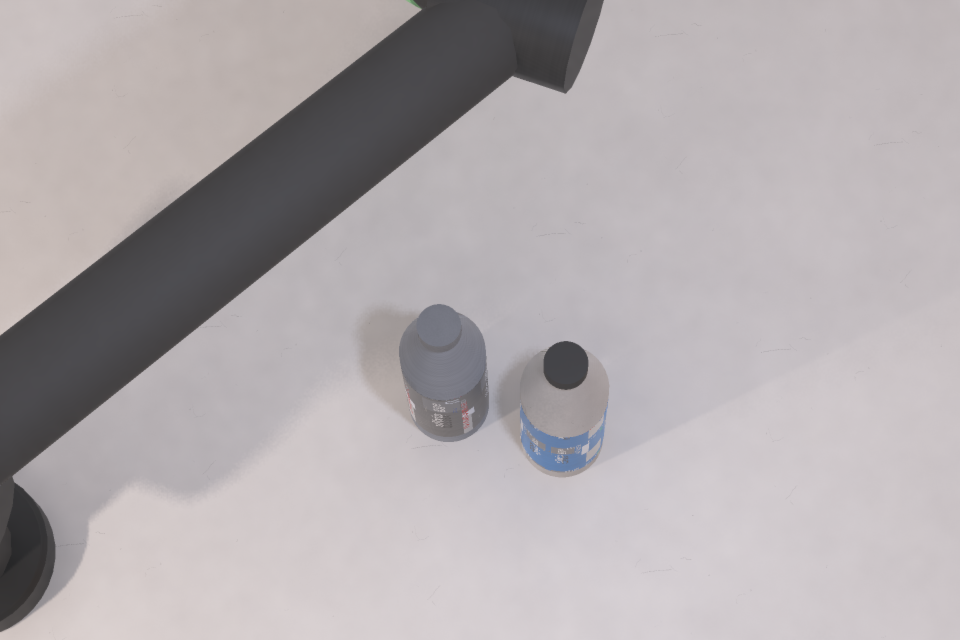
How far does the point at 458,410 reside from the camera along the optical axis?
1491 mm

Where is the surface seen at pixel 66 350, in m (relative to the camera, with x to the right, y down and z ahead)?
(-0.245, 0.018, 1.237)

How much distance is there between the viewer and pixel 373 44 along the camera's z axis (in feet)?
5.49

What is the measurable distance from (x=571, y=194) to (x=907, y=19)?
1.010 ft

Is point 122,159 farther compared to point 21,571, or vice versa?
point 122,159

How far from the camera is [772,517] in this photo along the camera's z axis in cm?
154.4

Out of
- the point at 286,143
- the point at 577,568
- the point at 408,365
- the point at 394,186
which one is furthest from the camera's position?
the point at 394,186

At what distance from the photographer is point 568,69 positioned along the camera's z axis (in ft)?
4.46

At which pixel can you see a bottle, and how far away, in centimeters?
[445,374], 143.0 centimeters

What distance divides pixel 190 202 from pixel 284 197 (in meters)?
0.06

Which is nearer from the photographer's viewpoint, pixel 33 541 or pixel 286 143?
pixel 286 143

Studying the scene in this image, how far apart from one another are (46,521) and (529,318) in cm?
39.1

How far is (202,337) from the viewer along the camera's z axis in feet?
5.24

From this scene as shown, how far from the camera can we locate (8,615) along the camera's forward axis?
4.928 ft

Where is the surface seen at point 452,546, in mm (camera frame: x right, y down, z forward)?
(-20, 167, 1542)

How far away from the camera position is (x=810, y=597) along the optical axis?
1524 mm

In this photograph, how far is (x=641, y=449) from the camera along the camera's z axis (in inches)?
61.51

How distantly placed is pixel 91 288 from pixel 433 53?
264 mm
